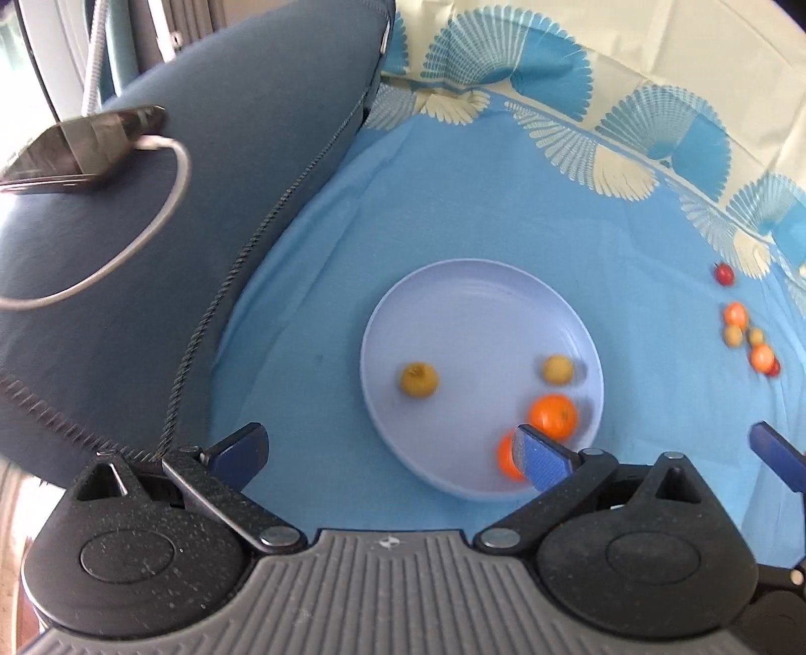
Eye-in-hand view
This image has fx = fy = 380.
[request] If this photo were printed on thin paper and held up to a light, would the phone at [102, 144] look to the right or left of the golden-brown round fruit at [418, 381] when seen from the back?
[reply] Right.
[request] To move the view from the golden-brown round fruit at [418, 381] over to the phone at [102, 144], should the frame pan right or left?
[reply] Left.
